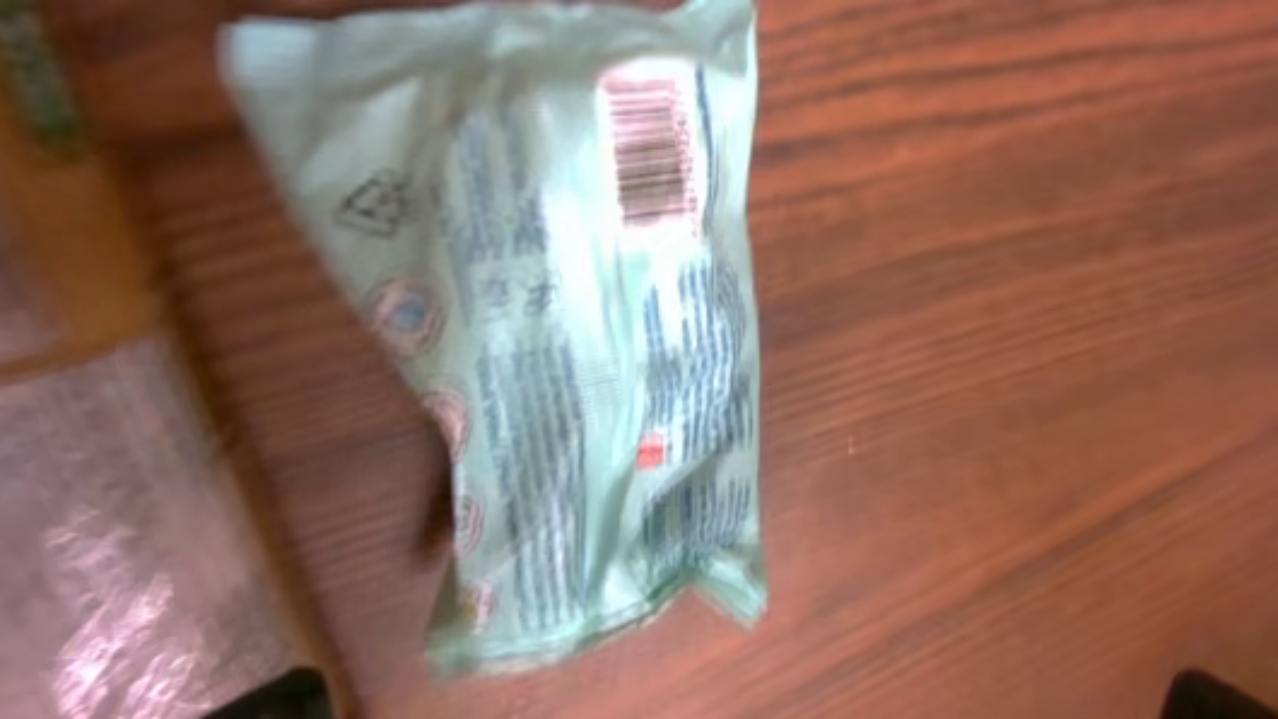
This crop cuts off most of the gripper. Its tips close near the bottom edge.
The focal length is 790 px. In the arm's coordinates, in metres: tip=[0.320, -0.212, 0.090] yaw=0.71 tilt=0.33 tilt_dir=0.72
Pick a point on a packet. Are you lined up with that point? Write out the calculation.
Packet: at (589, 338)
Where the gripper would land: (621, 466)
Gap right in the picture: about -0.004 m
Gap up in the picture: about 0.026 m
Picture right, in the arm's axes = (cos(yaw), sin(yaw)) = (cos(0.71), sin(0.71)) = (0.758, 0.652)
Picture up, in the arm's axes = (-sin(yaw), cos(yaw)) = (-0.652, 0.758)
Move = gap right * picture right + gap up * picture up = -0.004 * (0.758, 0.652) + 0.026 * (-0.652, 0.758) = (-0.020, 0.017) m
Target = tip + move = (0.320, -0.212) + (-0.020, 0.017) = (0.300, -0.195) m
Length of the move = sqrt((-0.020)^2 + 0.017^2) = 0.026 m
Lined up (within 0.02 m)? 0.026 >= 0.02, so no
